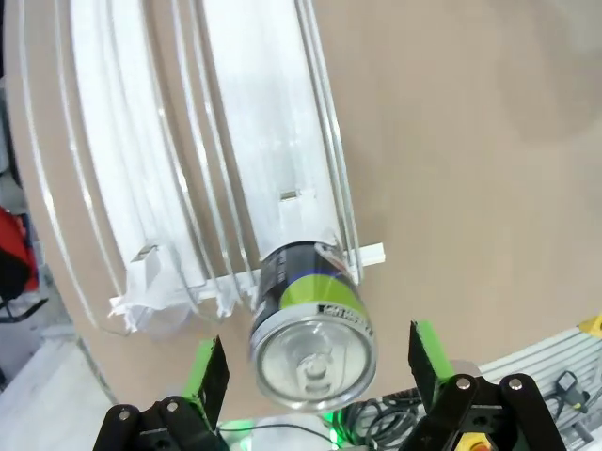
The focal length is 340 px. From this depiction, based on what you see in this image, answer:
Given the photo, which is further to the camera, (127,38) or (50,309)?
(50,309)

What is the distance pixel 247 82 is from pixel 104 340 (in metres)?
0.281

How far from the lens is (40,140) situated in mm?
225

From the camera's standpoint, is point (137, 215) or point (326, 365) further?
point (137, 215)

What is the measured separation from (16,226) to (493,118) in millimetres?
1440

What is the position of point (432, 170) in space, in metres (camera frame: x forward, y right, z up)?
(0.258, 0.101, 0.058)

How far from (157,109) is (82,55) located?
0.294 feet

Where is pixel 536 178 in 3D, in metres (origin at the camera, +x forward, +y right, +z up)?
(0.265, 0.215, 0.060)

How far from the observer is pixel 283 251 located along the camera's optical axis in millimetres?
190

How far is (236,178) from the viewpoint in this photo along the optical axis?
9.83 inches

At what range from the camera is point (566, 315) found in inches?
12.82

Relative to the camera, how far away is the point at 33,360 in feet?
3.824

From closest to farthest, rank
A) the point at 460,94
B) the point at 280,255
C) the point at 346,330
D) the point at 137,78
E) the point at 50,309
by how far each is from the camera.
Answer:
the point at 346,330
the point at 280,255
the point at 137,78
the point at 460,94
the point at 50,309

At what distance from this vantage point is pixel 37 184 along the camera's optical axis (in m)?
0.238

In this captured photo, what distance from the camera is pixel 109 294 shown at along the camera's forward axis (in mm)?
279

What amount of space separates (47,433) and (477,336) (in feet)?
4.982

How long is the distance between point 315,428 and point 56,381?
49.82 inches

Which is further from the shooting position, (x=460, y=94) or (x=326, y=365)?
(x=460, y=94)

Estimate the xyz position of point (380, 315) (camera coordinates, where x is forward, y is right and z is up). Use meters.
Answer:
(0.301, 0.067, -0.066)

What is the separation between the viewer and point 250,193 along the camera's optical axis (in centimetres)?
25.2

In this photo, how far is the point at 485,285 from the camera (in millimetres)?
299

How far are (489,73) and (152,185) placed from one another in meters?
0.289

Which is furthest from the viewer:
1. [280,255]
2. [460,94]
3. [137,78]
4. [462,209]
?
[462,209]
